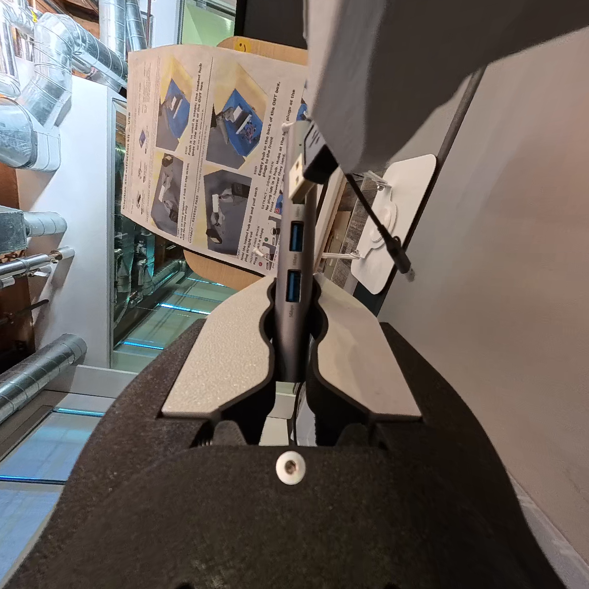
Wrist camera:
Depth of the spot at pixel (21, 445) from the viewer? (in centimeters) 238 centimeters.
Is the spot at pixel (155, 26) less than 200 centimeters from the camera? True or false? False.
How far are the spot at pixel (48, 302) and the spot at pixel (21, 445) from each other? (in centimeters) 139 centimeters.
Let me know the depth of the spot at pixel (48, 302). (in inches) 104 inches.
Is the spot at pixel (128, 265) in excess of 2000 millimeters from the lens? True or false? True.
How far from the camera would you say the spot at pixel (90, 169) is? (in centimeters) 225 centimeters.
